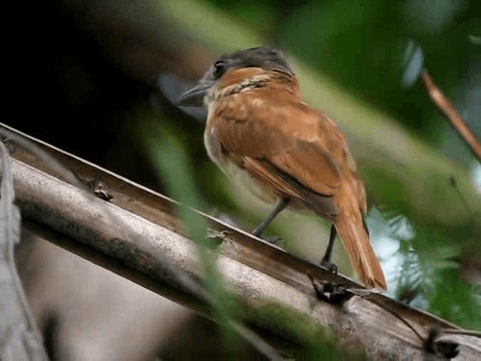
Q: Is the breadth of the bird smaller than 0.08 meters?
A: Yes
